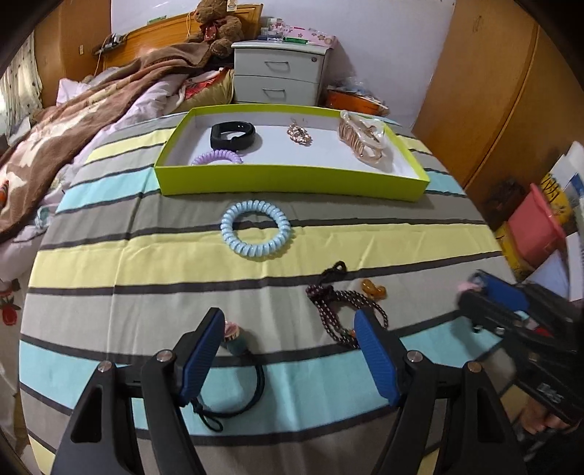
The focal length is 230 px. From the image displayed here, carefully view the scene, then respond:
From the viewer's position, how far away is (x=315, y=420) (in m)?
0.105

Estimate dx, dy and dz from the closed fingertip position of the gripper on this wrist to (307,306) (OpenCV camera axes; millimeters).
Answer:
(13, 2, 16)

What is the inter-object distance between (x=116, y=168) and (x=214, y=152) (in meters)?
0.138

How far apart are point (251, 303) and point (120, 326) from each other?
98mm

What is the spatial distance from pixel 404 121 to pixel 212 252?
59.50 inches

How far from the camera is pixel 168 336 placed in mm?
123

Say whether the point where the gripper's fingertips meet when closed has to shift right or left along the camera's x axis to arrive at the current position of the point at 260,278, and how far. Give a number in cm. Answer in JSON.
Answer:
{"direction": "left", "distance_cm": 2.0}

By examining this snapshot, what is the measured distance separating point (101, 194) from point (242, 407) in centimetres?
25.3

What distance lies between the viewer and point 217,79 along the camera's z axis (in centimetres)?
73.2

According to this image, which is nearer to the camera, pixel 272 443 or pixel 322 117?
pixel 272 443

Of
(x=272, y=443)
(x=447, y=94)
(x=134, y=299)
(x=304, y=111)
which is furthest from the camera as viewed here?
(x=447, y=94)

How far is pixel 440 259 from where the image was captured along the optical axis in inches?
7.20

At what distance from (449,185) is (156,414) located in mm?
384

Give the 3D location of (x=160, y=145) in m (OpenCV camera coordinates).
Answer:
(-0.168, -0.140, 0.236)

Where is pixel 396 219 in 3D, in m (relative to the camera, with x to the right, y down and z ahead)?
(0.107, -0.031, 0.203)

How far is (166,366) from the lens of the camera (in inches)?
2.61

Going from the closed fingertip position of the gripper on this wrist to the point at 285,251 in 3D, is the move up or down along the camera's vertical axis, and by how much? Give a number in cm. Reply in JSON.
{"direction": "up", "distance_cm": 3.4}

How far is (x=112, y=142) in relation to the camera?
0.245 m

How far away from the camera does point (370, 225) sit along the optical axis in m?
0.193

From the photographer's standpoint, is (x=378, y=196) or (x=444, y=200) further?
(x=444, y=200)

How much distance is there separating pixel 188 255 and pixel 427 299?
0.194 m

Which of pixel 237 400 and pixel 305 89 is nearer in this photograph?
pixel 237 400

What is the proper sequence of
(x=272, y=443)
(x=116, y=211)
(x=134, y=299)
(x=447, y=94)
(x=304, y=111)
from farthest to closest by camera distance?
1. (x=447, y=94)
2. (x=304, y=111)
3. (x=116, y=211)
4. (x=134, y=299)
5. (x=272, y=443)

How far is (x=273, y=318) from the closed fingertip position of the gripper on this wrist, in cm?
1.5

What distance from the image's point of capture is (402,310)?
152mm

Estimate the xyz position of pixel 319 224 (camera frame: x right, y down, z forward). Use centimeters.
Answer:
(2.6, -2.3, 18.7)

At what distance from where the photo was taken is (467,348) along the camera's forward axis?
13.5 cm
